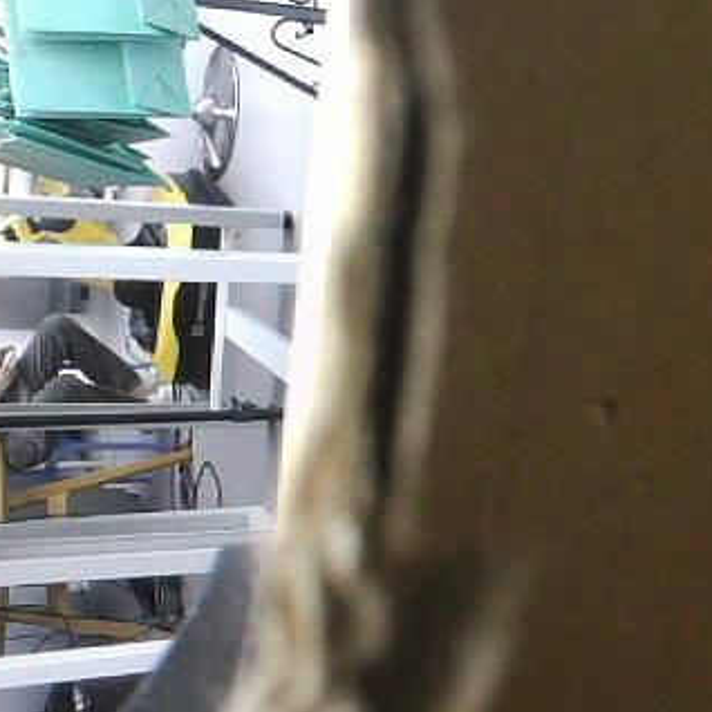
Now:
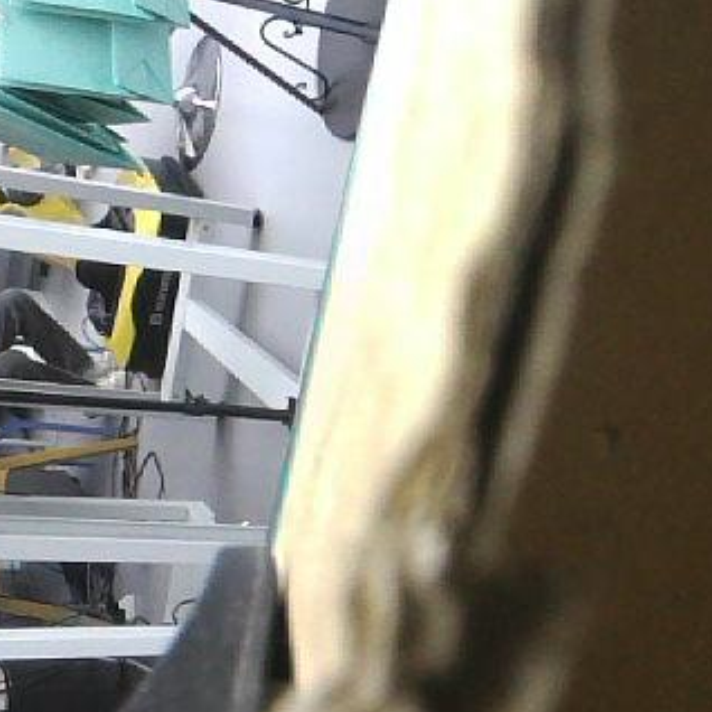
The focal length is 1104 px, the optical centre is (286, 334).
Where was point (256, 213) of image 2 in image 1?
[286, 216]
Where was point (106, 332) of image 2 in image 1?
[150, 348]
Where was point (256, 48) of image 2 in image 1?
[269, 52]
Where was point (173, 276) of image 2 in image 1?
[210, 286]
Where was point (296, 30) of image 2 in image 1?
[307, 29]
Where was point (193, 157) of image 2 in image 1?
[218, 167]
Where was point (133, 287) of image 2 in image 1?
[172, 301]
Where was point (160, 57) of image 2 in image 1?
[174, 72]
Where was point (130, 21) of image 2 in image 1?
[142, 39]
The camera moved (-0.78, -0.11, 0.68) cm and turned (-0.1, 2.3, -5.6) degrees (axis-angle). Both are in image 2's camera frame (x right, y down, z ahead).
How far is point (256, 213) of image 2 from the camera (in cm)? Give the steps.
Same point in image 1: (286, 216)
Lens distortion: small
With the camera's turn undone = (286, 216) rotated by (0.1, -2.3, 5.6) degrees = (253, 212)
Shift in x = 253 - 256 = -3 px, too small to triangulate
Depth: about 283.0 cm
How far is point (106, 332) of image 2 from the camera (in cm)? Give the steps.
Same point in image 1: (150, 348)
Lens distortion: small
With the camera's turn undone = (150, 348) rotated by (0.1, -2.3, 5.6) degrees = (104, 331)
Shift in x = 104 - 106 = -2 px, too small to triangulate
Depth: about 342.3 cm
